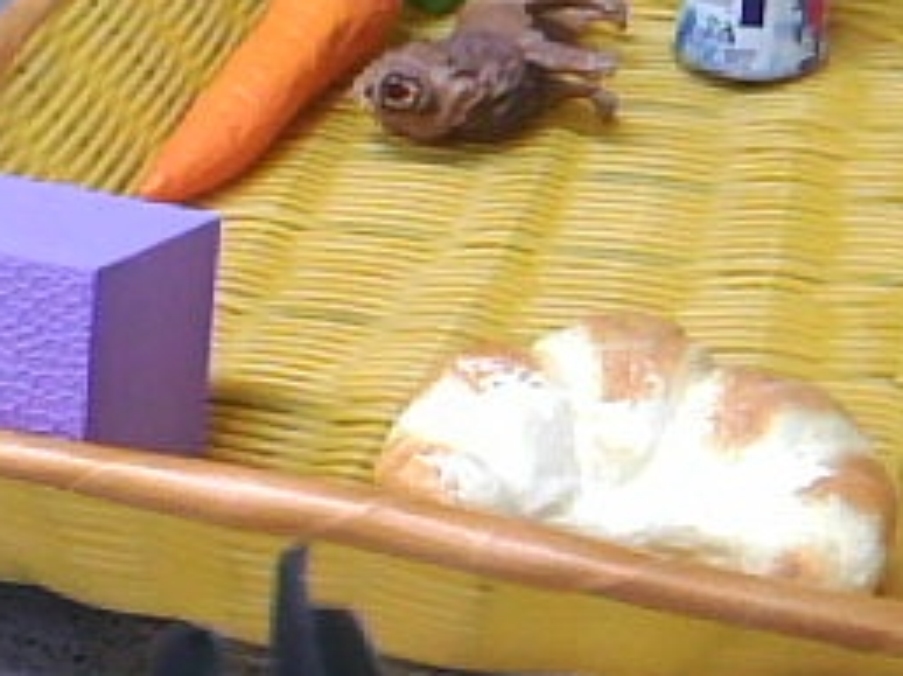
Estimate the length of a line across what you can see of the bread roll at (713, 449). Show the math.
Physical span ≈ 8.8 cm
Edge pixels: (432, 385), (893, 491)
Span in the image = √((893 - 432)² + (491 - 385)²) = 473 px
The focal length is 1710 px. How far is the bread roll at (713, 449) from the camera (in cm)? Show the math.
Distance = focal length × physical span / span in the image = 1710 × 8.8 / 473 = 31.8 cm
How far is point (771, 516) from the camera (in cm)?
31.1
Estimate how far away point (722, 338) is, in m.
0.44
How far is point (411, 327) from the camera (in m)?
0.45
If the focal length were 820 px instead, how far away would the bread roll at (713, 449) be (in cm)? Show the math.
Distance = focal length × physical span / span in the image = 820 × 8.8 / 473 = 15.3 cm
